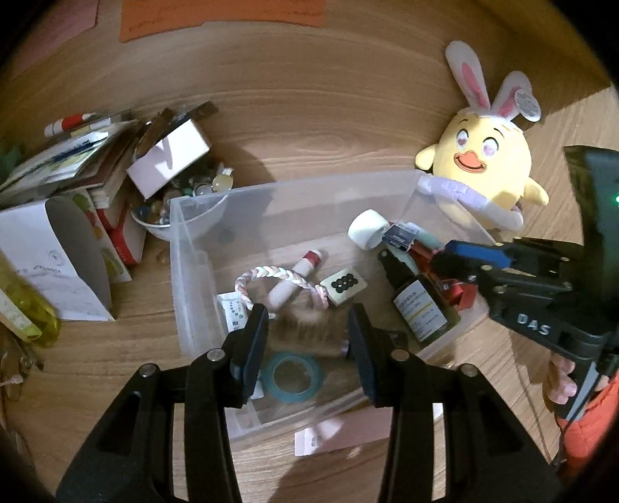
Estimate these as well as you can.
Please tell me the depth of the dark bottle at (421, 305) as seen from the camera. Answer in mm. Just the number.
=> 162
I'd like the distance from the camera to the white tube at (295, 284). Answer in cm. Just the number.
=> 18.6
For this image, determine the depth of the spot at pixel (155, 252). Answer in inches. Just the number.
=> 8.2
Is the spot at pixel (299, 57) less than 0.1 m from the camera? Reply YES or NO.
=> NO.
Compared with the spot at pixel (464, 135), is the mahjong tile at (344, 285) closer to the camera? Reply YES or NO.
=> YES.
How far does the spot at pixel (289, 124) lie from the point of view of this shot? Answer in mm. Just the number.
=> 245
